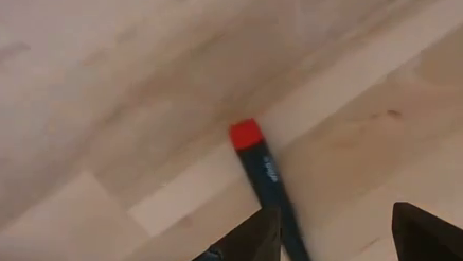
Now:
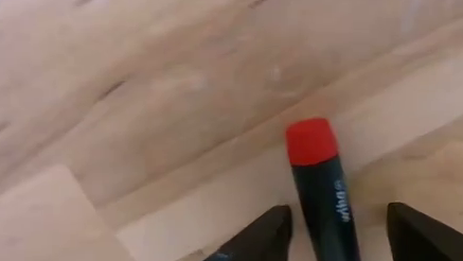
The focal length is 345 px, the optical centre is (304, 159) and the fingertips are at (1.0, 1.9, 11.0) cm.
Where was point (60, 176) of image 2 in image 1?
[86, 179]
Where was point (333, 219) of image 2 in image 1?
[266, 182]
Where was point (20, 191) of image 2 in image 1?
[61, 192]
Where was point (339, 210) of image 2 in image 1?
[268, 175]
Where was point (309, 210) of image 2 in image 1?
[251, 178]
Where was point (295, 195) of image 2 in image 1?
[244, 171]
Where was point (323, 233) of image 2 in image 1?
[262, 192]
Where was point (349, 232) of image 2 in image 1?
[280, 191]
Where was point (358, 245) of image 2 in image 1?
[290, 200]
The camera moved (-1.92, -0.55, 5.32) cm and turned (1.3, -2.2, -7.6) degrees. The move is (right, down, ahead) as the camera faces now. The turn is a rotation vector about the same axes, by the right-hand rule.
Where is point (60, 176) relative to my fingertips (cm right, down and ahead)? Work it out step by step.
Match in image 1: (86, 179)
Lens distortion: small
With the camera's turn undone = (86, 179) rotated by (-1.3, 2.2, 7.6) degrees = (103, 159)
Parallax in x = 103 - 60 = 43 px
Pixels from centre = 103 - 304 = -201 px
Depth = (focal length × move right - pixels from centre × move ahead) / parallax = (345 × (-1.92) - (-201) × 5.32) / 43 = (-662.4 - (-1069.32)) / 43 = 406.92 / 43 = 9.5 cm
Right of the camera = (x - centre x) × depth / focal length = (60 - 304) × 9.5 / 345 = -6.7 cm
Down from the camera = (y - centre y) × depth / focal length = (176 - 159) × 9.5 / 345 = 0.5 cm
From the fingertips = (right, down, depth) - fingertips = (-6.7, 0.5, 9.5) - (1.0, 1.9, 11.0) = (-7.7, -1.4, -1.5) cm
Between the fingers? no
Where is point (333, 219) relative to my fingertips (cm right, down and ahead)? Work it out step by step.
Match in image 1: (266, 182)
Lens distortion: small
With the camera's turn undone = (266, 182) rotated by (-1.3, 2.2, 7.6) degrees = (276, 185)
Parallax in x = 276 - 333 = -57 px
Pixels from centre = 276 - 304 = -28 px
Depth = (focal length × move right - pixels from centre × move ahead) / parallax = (345 × (-1.92) - (-28) × 5.32) / (-57) = (-662.4 - (-148.96)) / (-57) = -513.44 / (-57) = 9.0 cm
Right of the camera = (x - centre x) × depth / focal length = (333 - 304) × 9.0 / 345 = 0.8 cm
Down from the camera = (y - centre y) × depth / focal length = (219 - 159) × 9.0 / 345 = 1.6 cm
From the fingertips = (right, down, depth) - fingertips = (0.8, 1.6, 9.0) - (1.0, 1.9, 11.0) = (-0.2, -0.3, -2.0) cm
Between the fingers? yes
